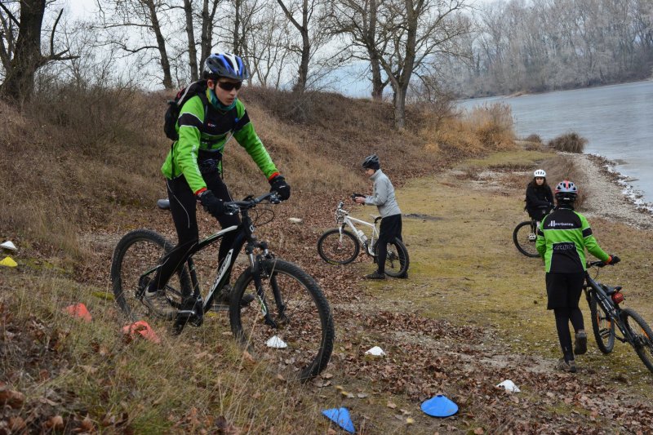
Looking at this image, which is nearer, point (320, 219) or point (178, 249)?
point (178, 249)

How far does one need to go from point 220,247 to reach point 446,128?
35825mm

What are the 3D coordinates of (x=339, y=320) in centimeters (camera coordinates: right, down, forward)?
(17, 129, 763)

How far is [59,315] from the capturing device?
14.1ft

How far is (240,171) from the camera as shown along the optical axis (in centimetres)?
2086

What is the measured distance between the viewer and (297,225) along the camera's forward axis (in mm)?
14945

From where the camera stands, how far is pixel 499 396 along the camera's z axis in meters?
5.41

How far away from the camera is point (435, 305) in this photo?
30.0ft

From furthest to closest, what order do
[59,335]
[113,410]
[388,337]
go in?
[388,337]
[59,335]
[113,410]

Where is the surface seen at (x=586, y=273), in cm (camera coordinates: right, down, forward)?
(298, 65, 695)

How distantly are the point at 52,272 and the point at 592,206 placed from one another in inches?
769

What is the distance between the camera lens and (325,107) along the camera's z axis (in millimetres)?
36812

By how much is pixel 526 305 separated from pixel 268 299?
5.82 metres

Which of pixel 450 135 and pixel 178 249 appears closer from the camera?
pixel 178 249

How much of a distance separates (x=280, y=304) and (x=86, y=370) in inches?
68.3

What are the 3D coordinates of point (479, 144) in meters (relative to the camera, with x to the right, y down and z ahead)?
(9.72, -4.67, 38.50)

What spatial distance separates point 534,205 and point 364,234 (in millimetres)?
3727

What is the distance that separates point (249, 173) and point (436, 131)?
786 inches

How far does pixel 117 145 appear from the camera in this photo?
16.8 m

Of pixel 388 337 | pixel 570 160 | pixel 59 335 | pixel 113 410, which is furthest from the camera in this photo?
pixel 570 160

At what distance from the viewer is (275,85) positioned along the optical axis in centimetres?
3994

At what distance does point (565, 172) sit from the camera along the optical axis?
27.6 meters
